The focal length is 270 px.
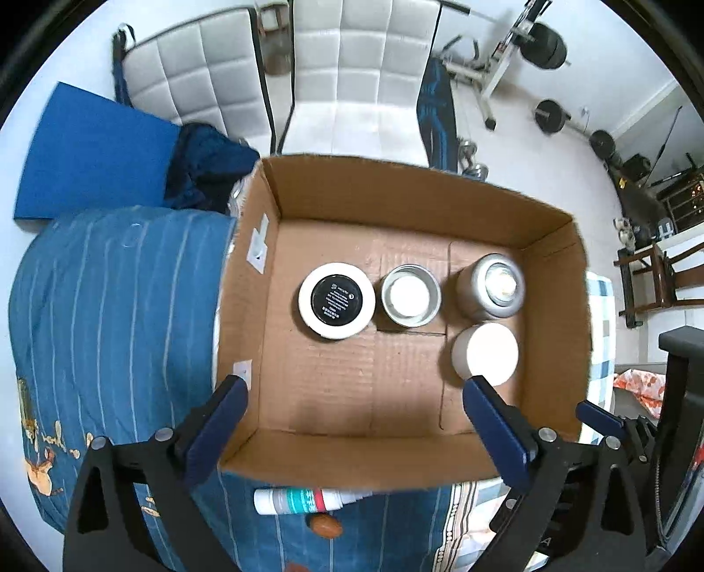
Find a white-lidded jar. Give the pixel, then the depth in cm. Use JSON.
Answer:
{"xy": [486, 354], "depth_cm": 24.2}

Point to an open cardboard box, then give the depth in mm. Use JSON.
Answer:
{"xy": [396, 453], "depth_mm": 215}

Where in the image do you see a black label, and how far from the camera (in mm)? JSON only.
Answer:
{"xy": [337, 300], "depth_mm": 248}

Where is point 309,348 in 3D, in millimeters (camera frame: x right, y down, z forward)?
(-44, 51, 266)

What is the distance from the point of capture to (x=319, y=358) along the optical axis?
0.265 metres

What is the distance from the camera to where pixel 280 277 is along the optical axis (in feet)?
0.897

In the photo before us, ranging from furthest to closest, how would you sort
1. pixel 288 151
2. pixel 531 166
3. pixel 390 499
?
pixel 531 166, pixel 288 151, pixel 390 499

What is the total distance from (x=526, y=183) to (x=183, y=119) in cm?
162.3

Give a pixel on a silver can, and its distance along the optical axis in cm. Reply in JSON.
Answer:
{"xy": [492, 286], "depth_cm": 23.8}

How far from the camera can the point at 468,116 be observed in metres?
1.247

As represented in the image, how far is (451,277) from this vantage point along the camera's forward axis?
29.2 cm

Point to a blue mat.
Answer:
(88, 154)

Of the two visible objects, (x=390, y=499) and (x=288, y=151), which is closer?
(x=390, y=499)

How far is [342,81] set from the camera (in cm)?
60.2

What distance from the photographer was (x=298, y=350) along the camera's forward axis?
0.264 m

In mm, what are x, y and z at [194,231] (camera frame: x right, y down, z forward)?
(-191, -80, 276)

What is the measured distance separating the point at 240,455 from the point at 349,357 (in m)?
0.143

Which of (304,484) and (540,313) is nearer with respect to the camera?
(304,484)

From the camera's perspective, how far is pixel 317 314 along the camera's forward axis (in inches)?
9.69

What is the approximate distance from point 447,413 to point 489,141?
1.576 meters

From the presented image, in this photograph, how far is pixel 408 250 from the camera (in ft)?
0.956

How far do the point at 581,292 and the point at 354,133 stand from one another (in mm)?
698

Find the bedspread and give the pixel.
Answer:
[110,308]
